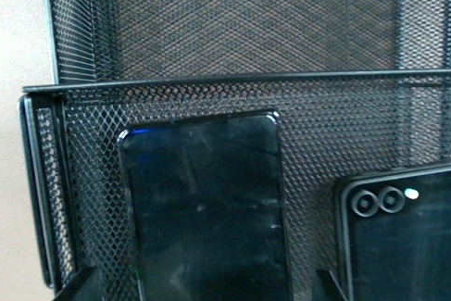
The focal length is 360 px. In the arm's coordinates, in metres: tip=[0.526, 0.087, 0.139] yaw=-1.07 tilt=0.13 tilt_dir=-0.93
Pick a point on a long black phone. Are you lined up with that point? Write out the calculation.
Long black phone: pixel (208, 234)
Going straight down, the gripper lands at: (208, 267)
Gap right in the picture ≈ 0.001 m
Gap up in the picture ≈ 0.017 m
Picture right, in the arm's axes = (cos(yaw), sin(yaw)) = (cos(-1.07), sin(-1.07)) = (0.480, -0.877)
Picture up, in the arm's axes = (-sin(yaw), cos(yaw)) = (0.877, 0.480)
Move = gap right * picture right + gap up * picture up = 0.001 * (0.480, -0.877) + 0.017 * (0.877, 0.480) = (0.015, 0.007) m
Target = tip + move = (0.526, 0.087) + (0.015, 0.007) = (0.541, 0.094) m
Length of the move = sqrt(0.015^2 + 0.007^2) = 0.017 m
Lined up (within 0.02 m)? 0.017 < 0.02, so yes
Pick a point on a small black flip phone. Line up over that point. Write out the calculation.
Small black flip phone: pixel (412, 244)
Going straight down, the gripper lands at: (208, 267)
Gap right in the picture ≈ 0.101 m
Gap up in the picture ≈ 0.009 m
Picture right, in the arm's axes = (cos(yaw), sin(yaw)) = (cos(-1.07), sin(-1.07)) = (0.480, -0.877)
Picture up, in the arm's axes = (-sin(yaw), cos(yaw)) = (0.877, 0.480)
Move = gap right * picture right + gap up * picture up = 0.101 * (0.480, -0.877) + 0.009 * (0.877, 0.480) = (0.056, -0.084) m
Target = tip + move = (0.526, 0.087) + (0.056, -0.084) = (0.582, 0.003) m
Length of the move = sqrt(0.056^2 + (-0.084)^2) = 0.101 m
Lined up before the move (within 0.02 m)? 0.101 >= 0.02, so no
